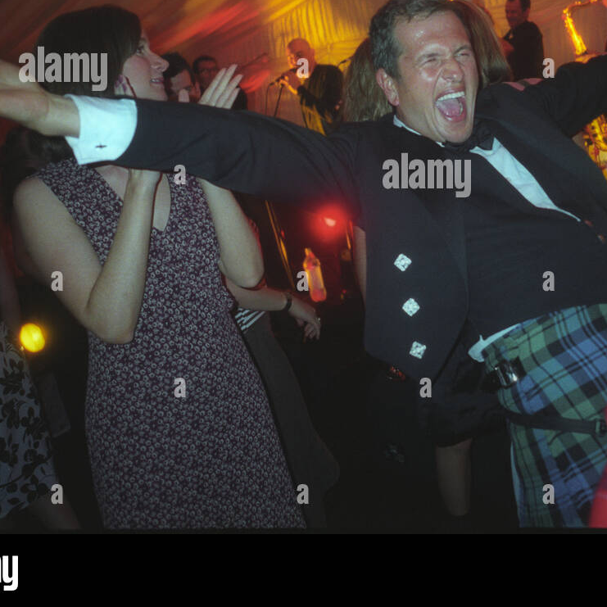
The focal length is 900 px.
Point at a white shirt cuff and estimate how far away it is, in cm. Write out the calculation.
Pixel: (103, 128)
Edges: (79, 162), (124, 99)
Apparent size = √((124 - 79)² + (162 - 99)²) = 77 px
Physical size ≈ 11.3 cm
Depth = focal length · physical size / apparent size = 900 · 11.3 / 77 = 132.1 cm
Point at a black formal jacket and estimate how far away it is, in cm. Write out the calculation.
Pixel: (414, 215)
Edges: (120, 164), (601, 177)
Apparent size = √((601 - 120)² + (177 - 164)²) = 481 px
Physical size ≈ 87.3 cm
Depth = focal length · physical size / apparent size = 900 · 87.3 / 481 = 163.3 cm
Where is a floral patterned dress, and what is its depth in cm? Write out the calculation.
Pixel: (175, 383)
Edges: (92, 169), (214, 527)
Apparent size = √((214 - 92)² + (527 - 169)²) = 378 px
Physical size ≈ 70.9 cm
Depth = focal length · physical size / apparent size = 900 · 70.9 / 378 = 168.8 cm
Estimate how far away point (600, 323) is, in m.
1.653
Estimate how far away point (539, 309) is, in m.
1.641
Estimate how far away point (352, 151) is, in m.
1.706
